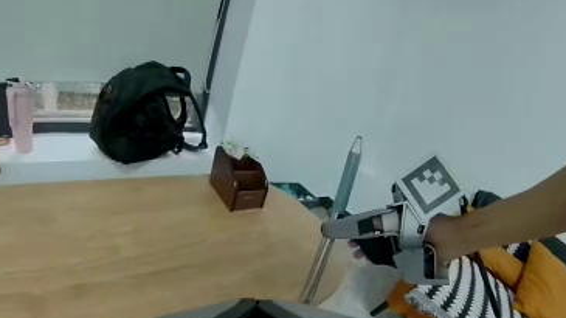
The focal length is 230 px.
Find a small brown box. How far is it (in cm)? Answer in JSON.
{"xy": [239, 182], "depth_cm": 60.0}
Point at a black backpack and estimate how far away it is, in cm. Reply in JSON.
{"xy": [132, 127], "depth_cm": 73.9}
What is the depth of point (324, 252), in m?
0.347
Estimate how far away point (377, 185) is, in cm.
147.4
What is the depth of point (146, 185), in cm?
58.9
